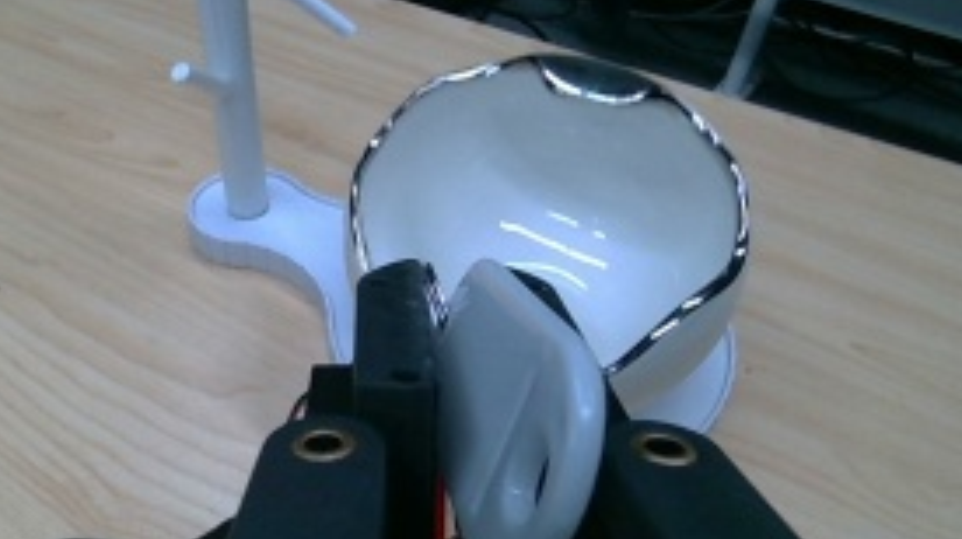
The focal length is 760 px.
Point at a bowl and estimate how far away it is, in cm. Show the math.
Location: (540, 166)
Endpoints: (386, 123), (736, 292)
Size in pixels = √((736 - 386)² + (292 - 123)²) = 389 px
True size ≈ 13.1 cm
Distance from the camera = focal length · true size / size in pixels = 760 · 13.1 / 389 = 25.6 cm
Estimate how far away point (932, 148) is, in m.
1.494
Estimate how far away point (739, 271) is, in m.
0.228
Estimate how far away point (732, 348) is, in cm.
30.9
